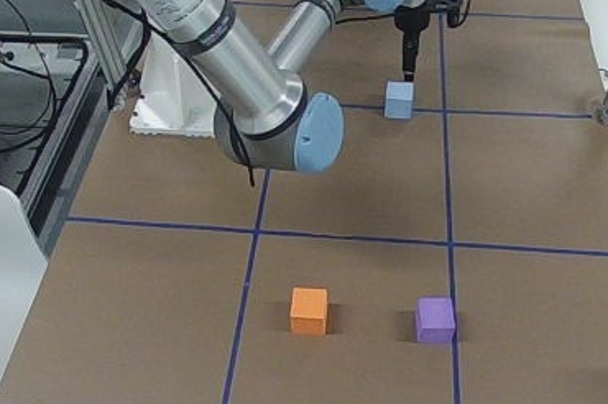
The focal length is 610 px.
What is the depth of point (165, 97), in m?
1.45
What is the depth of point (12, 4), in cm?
316.0
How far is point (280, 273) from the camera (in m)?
1.19
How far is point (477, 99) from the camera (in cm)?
148.2
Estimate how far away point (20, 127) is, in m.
2.45
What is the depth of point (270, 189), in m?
1.31
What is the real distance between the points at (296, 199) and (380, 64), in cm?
49.1
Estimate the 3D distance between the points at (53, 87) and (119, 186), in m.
1.49
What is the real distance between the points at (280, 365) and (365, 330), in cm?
16.8
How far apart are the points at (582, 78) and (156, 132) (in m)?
1.05
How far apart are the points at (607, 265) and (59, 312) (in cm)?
105.9
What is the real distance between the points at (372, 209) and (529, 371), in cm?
45.5
